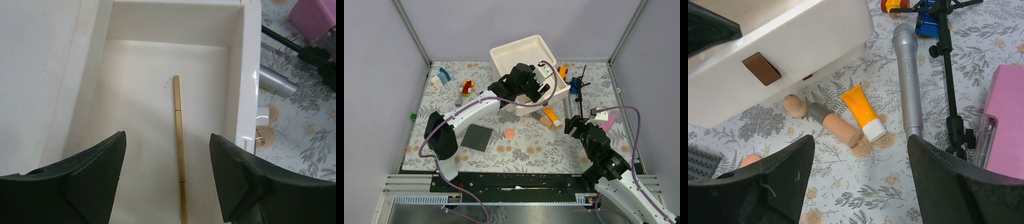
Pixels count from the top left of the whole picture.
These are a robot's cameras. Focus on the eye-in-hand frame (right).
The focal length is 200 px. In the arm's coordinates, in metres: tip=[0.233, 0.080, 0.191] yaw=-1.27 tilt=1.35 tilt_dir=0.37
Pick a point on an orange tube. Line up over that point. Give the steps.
Orange tube: at (861, 109)
Spot straight below the gripper: (896, 178)
Offset right in the picture ≈ -0.050 m
Offset up in the picture ≈ 0.117 m
Picture right, in the arm's axes = (cos(yaw), sin(yaw)) = (cos(-1.27), sin(-1.27)) = (0.296, -0.955)
Picture up, in the arm's axes = (-sin(yaw), cos(yaw)) = (0.955, 0.296)
Move = offset right * picture right + offset up * picture up = -0.050 * (0.296, -0.955) + 0.117 * (0.955, 0.296) = (0.097, 0.082) m
Goal = tip + move = (0.233, 0.080) + (0.097, 0.082) = (0.330, 0.162) m
Distance to move = sqrt(0.097^2 + 0.082^2) = 0.127 m
Lined up already (within 0.02 m)? 0.127 >= 0.02, so no
